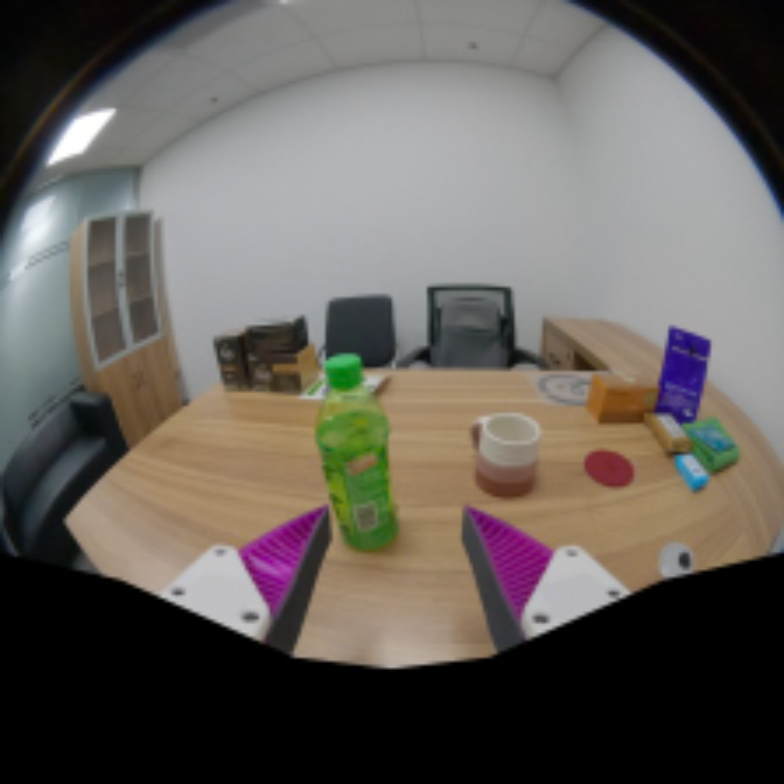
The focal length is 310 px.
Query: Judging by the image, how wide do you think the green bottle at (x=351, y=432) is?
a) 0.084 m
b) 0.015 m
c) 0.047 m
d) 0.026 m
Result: c)
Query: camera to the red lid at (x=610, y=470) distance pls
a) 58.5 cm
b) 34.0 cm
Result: b)
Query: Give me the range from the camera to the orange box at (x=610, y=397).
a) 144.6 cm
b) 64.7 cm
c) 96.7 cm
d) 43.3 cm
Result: d)
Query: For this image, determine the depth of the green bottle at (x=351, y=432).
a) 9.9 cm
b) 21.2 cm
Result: b)
